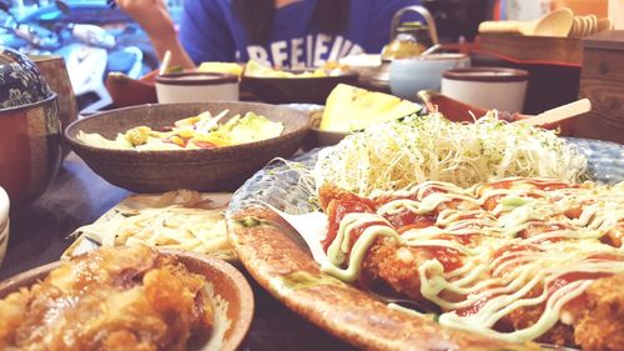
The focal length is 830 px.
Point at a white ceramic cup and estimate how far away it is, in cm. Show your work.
Position in the image: (487, 88)
Edges: (442, 83), (526, 91)
Apparent size = √((526 - 442)² + (91 - 83)²) = 84 px
True size ≈ 7.6 cm
Distance from the camera = focal length × true size / apparent size = 830 × 7.6 / 84 = 75.1 cm
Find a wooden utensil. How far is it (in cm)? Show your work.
Position in the image: (536, 26)
Edges: (479, 29), (572, 23)
Apparent size = √((572 - 479)² + (29 - 23)²) = 93 px
True size ≈ 11.1 cm
Distance from the camera = focal length × true size / apparent size = 830 × 11.1 / 93 = 99.1 cm
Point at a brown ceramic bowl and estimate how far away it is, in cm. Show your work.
Position in the image: (185, 160)
Edges: (78, 153), (302, 140)
Apparent size = √((302 - 78)² + (153 - 140)²) = 224 px
True size ≈ 15.8 cm
Distance from the camera = focal length × true size / apparent size = 830 × 15.8 / 224 = 58.5 cm
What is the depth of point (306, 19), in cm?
131.2
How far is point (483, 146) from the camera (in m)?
0.60
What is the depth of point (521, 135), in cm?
60.9
